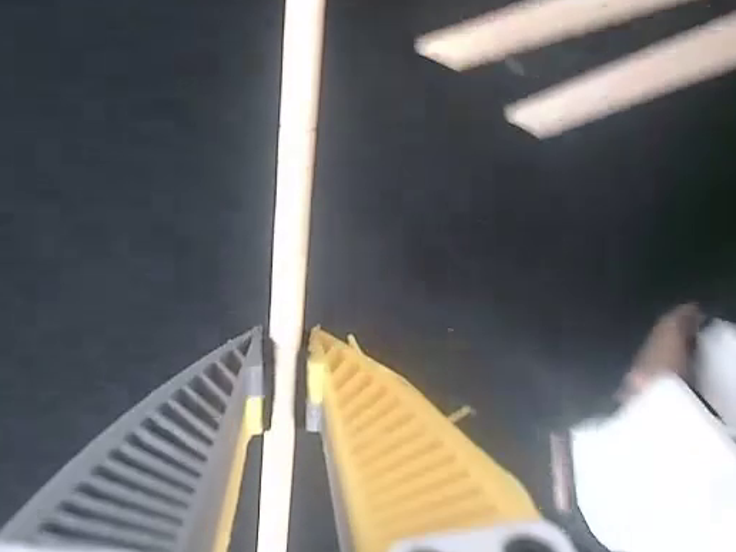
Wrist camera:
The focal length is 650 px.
What's the distance to the surface at column 201, row 82 from the camera position in meters? No need to be exact. Digits only.
0.18
What's the distance to the surface at column 223, row 160 from the camera position in meters? No need to be exact. Digits only.
0.19
What's the distance to the surface at column 545, row 375 from the camera position in meters? No need to be exact. Digits only.
0.23
What's the distance to the surface at column 512, row 251 from the camera position in meters? No need to be exact. Digits only.
0.21
What's the distance to the surface at column 150, row 491 from the camera position in meters? No need to be exact. Digits only.
0.09
What's the distance to the surface at column 556, row 217 from the camera position in meters? No need to be exact. Digits only.
0.21
